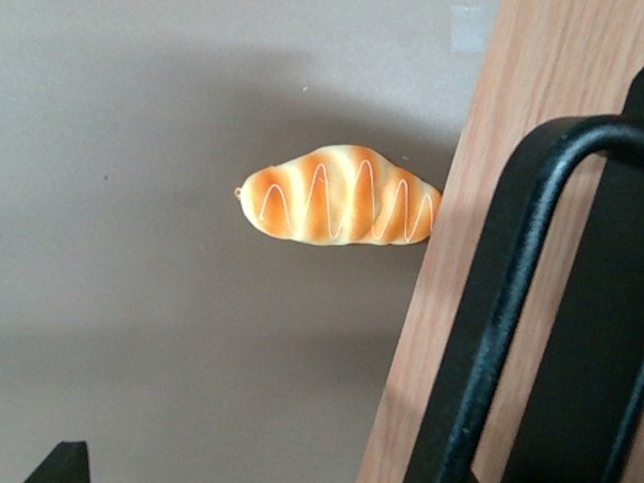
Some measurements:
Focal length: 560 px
side shift to align with the small striped bread roll ... 4 centimetres to the right
the handle bar lateral position vs fingertips ... 5 centimetres to the right
the small striped bread roll depth (from camera) ... 33 centimetres
EE-frame vertical error the handle bar ... 5 centimetres up
